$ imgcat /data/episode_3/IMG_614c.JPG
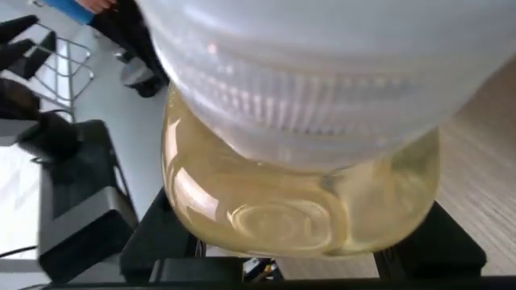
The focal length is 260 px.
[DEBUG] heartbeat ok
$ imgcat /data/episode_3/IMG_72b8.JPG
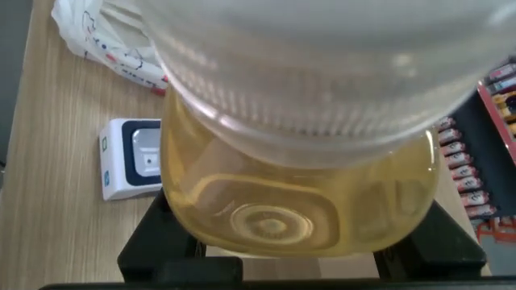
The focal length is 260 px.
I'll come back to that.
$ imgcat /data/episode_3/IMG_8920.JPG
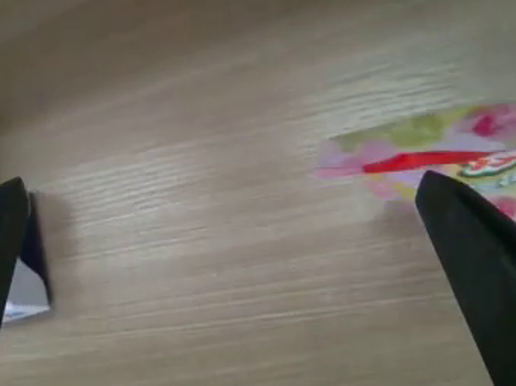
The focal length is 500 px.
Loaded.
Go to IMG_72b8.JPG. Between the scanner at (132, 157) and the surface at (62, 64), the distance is 177 mm.
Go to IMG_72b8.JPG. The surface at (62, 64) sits 362 mm from the camera.
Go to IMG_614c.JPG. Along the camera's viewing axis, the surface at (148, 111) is 1795 mm out.
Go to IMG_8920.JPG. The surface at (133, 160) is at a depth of 406 mm.
